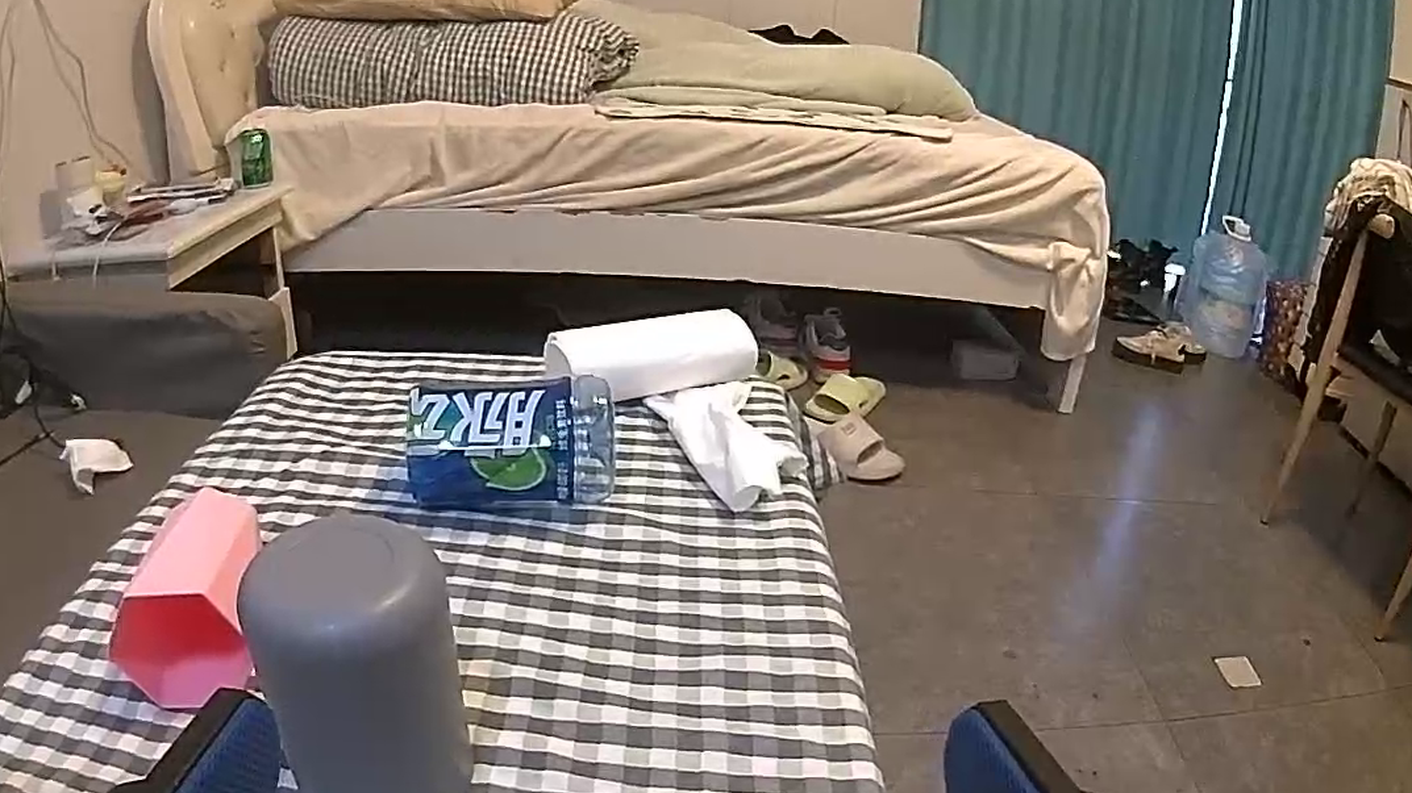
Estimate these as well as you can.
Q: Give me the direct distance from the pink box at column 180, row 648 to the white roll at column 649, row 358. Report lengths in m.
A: around 0.354 meters
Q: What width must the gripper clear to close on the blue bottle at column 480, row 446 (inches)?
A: around 2.6 inches
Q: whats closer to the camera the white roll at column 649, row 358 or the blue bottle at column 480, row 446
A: the blue bottle
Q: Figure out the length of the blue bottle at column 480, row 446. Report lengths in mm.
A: around 108 millimeters
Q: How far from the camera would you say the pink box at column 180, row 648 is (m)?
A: around 0.298 meters
